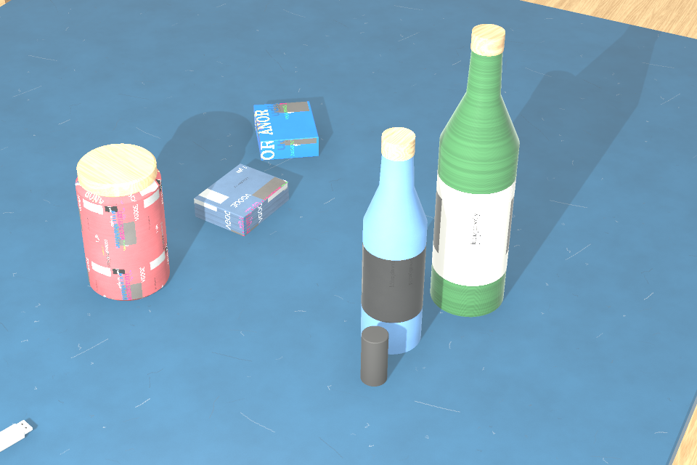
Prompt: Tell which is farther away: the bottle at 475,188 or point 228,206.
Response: Point 228,206

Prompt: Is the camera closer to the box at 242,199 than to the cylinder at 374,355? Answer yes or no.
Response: No

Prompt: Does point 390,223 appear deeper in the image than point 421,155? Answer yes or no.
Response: No

